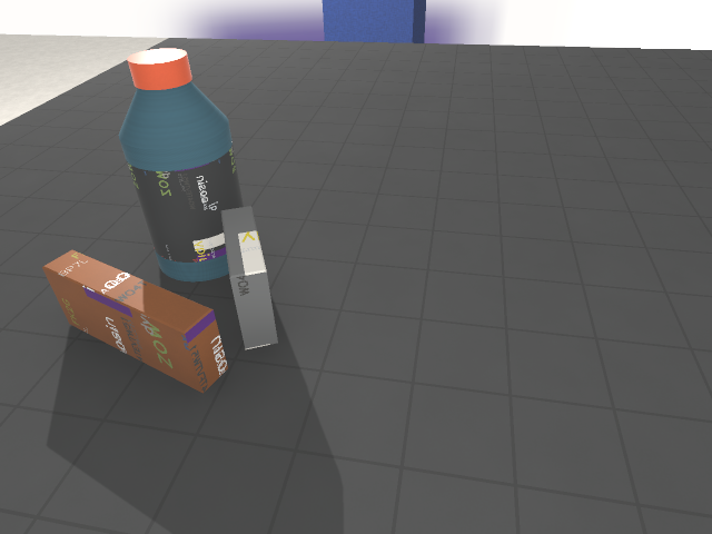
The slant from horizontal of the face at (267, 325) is 90 degrees.
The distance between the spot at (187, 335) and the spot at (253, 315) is 4 centimetres.
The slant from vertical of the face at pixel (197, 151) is 0 degrees.
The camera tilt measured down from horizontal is 37 degrees.
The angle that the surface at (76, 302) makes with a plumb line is 0 degrees.
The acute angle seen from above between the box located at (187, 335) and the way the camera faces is 59 degrees.
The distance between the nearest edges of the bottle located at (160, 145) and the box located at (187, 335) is 4 centimetres.
